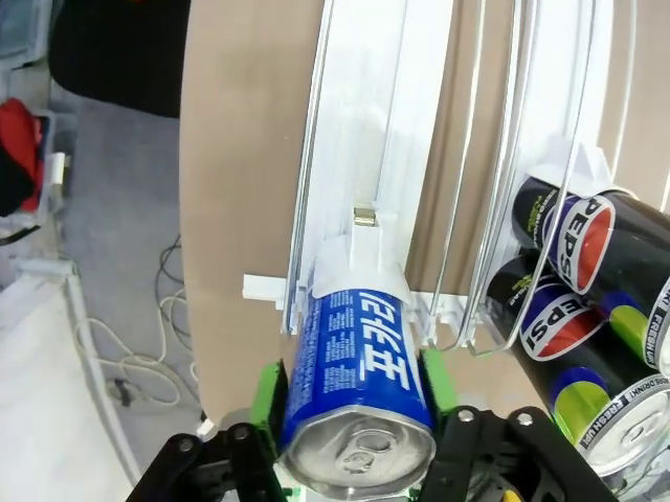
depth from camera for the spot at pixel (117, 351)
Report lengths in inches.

Estimated at 53.5 in.

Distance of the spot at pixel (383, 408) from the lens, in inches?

About 4.0 in from the camera.

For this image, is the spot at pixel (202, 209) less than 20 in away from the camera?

Yes.

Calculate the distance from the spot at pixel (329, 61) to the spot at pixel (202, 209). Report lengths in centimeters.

I get 11.6 cm.

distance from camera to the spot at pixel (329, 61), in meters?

0.185 m, roughly.

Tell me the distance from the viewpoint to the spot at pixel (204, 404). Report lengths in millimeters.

I'd say 291 mm.

